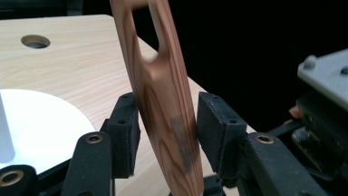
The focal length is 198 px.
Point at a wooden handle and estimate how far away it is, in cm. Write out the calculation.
Position in the image: (168, 123)
Edge pixels: (138, 105), (190, 92)
Size in the image = sqrt((190 - 138)^2 + (105 - 92)^2) = 54 px
Real size ≈ 2.6 cm
Depth = focal length * real size / size in the image = 198 * 2.6 / 54 = 9.5 cm
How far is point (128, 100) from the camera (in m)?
0.101
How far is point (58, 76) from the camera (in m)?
0.341
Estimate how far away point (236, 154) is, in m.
0.083
